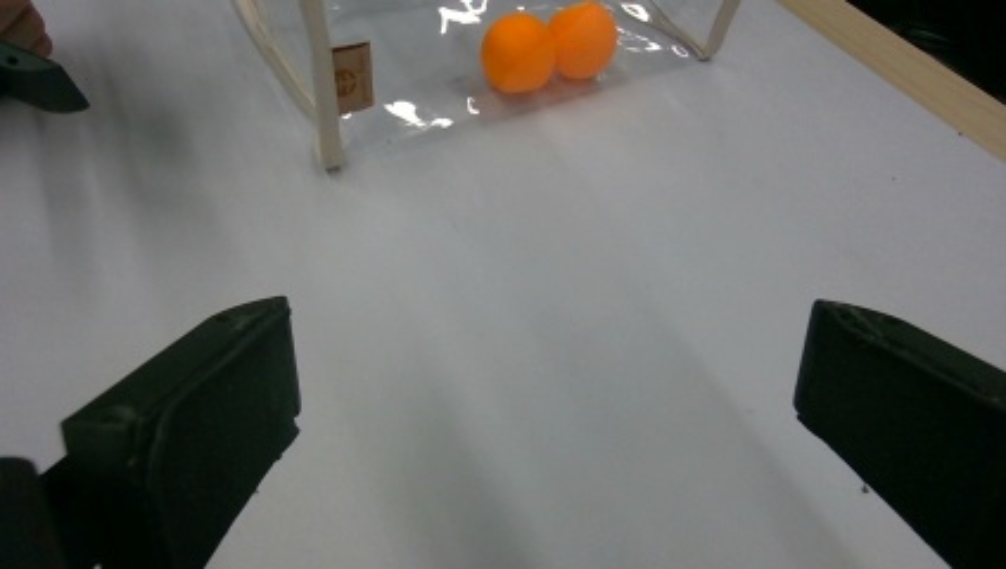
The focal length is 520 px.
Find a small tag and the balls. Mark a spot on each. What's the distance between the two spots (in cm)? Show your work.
Small tag: at (354, 79), depth ≈ 22.0 cm
Balls: at (546, 48), depth ≈ 26.7 cm
Offset in the image plane ≈ 9.3 cm
Depth offset = 26.7 - 22.0 = 4.7 cm
Straight-line distance = sqrt(offset in the image plane^2 + depth offset^2) = sqrt(9.3^2 + 4.7^2) = 10.4 cm
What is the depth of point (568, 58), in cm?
27.4
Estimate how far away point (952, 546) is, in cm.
6.6
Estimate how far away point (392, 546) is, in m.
0.17
